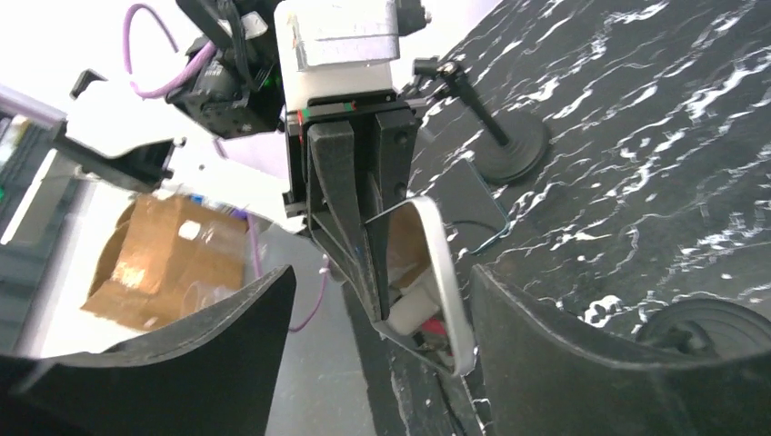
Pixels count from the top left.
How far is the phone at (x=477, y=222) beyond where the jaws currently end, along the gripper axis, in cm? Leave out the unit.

27.9

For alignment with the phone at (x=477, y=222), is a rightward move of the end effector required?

yes

